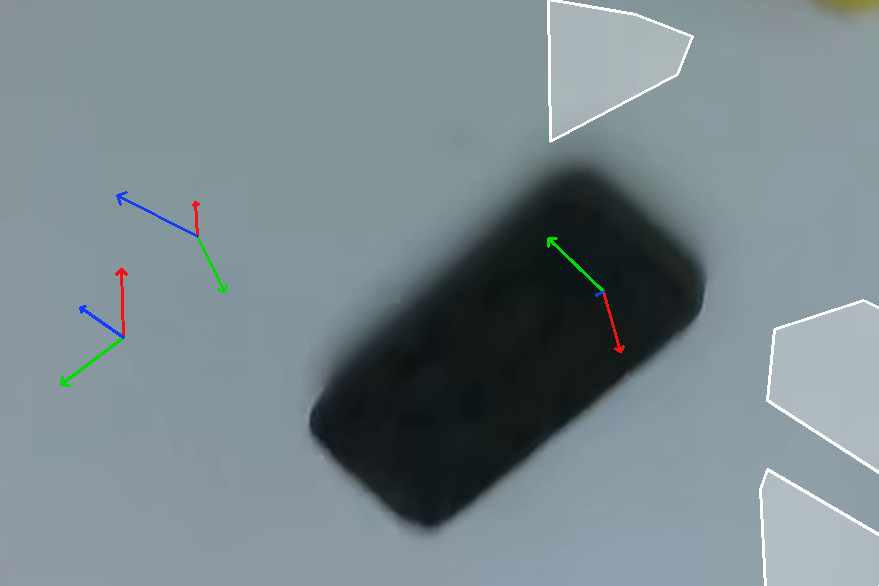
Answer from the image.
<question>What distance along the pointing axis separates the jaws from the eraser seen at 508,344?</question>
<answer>Approx. 8.8 inches.</answer>
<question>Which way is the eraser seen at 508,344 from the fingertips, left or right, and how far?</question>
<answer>0.9 inches to the right.</answer>
